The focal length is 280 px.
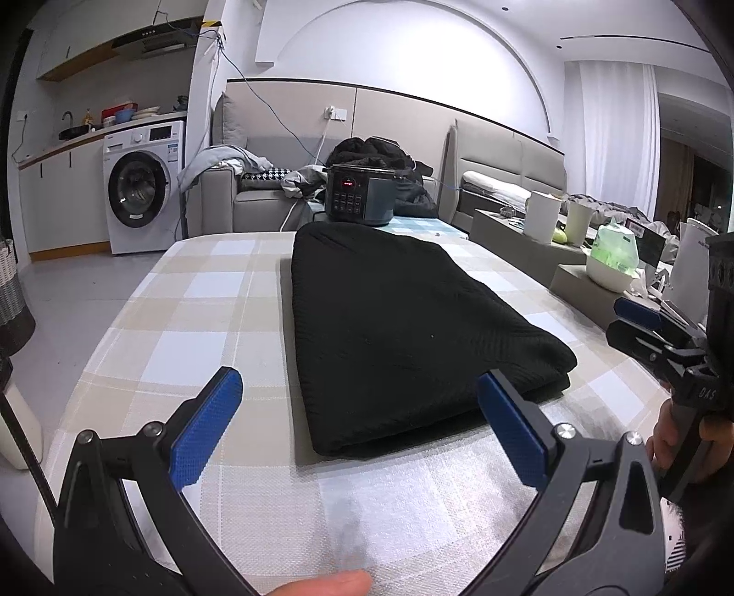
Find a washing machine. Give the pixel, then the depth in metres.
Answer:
[142,184], 1.531 metres

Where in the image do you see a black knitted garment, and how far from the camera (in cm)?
[395,321], 32.7 cm

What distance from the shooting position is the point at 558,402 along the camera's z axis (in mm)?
255

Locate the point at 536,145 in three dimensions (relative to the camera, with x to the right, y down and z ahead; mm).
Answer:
(2271, -1844, 2769)

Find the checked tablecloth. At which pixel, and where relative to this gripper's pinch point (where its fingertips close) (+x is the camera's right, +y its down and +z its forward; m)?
[193, 321], offset (-0.212, 0.006, 0.191)

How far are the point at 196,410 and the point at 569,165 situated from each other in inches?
183.68

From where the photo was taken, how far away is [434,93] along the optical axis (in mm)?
2361

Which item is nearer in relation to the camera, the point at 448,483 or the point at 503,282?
the point at 448,483

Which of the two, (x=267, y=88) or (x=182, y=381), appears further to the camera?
(x=267, y=88)

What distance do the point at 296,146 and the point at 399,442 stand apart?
243.6 cm

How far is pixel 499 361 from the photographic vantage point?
25.9 centimetres

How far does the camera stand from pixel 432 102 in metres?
2.373

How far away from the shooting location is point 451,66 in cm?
224.8

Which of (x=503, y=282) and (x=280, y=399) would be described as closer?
(x=280, y=399)

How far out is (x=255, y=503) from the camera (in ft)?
0.480

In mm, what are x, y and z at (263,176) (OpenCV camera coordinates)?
(-653, -781, 1771)

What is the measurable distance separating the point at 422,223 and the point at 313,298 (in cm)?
112.7

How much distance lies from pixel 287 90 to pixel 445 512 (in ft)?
9.172

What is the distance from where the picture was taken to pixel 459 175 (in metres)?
2.616

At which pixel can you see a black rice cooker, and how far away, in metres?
[360, 200], 1.109 metres

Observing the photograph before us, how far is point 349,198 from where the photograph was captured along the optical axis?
3.655 feet
